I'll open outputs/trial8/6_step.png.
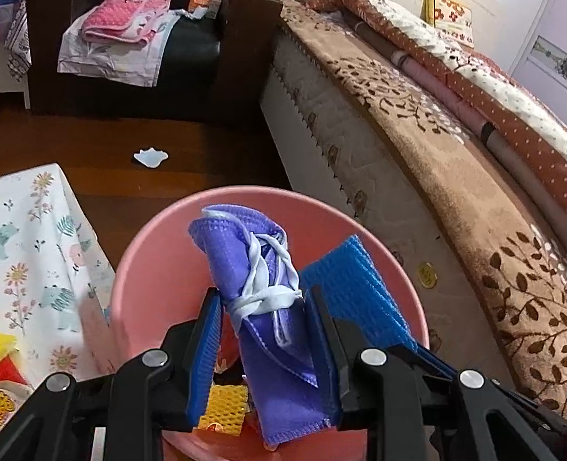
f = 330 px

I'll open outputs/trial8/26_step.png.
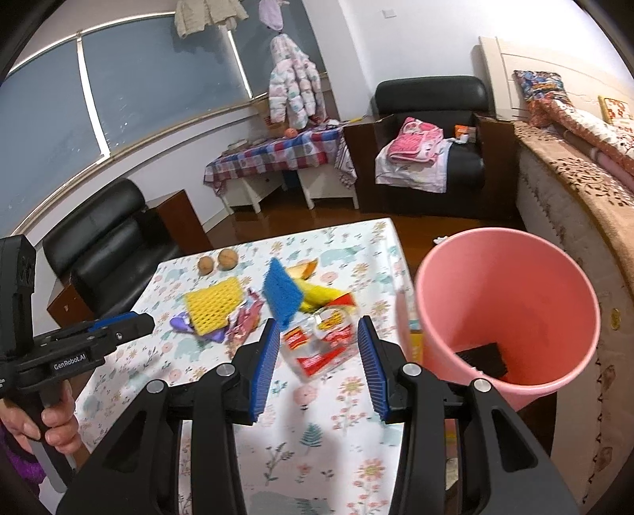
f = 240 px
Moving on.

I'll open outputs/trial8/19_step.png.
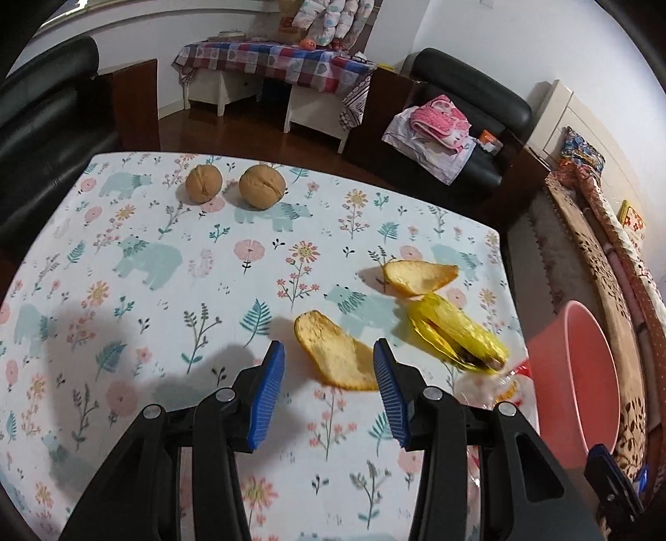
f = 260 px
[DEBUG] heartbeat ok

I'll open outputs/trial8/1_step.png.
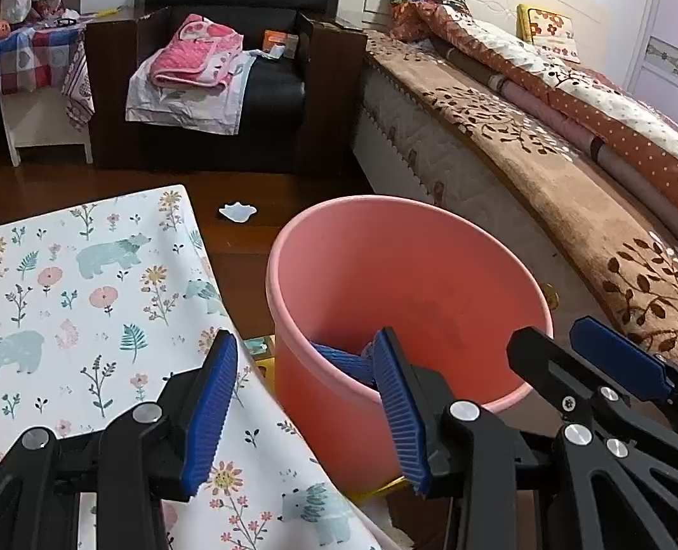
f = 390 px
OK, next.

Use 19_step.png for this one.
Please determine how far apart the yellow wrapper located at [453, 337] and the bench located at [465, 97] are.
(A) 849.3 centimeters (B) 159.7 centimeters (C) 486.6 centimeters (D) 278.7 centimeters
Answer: (B) 159.7 centimeters
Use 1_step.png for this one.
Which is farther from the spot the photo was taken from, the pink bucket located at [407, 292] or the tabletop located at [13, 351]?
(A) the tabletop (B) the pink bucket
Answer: (B) the pink bucket
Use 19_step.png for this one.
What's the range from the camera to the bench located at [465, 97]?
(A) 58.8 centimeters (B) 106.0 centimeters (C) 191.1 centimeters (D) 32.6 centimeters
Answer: (B) 106.0 centimeters
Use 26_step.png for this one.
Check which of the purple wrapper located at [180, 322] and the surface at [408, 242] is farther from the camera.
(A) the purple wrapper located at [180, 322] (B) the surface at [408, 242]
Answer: (B) the surface at [408, 242]
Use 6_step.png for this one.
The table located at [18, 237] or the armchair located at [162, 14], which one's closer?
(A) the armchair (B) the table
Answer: (B) the table
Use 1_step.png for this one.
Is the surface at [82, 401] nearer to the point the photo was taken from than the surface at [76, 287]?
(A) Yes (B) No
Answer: (A) Yes
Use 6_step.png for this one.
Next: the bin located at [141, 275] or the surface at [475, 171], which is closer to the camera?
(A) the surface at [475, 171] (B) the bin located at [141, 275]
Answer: (B) the bin located at [141, 275]
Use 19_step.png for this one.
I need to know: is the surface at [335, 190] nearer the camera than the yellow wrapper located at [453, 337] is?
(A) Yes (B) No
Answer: (B) No
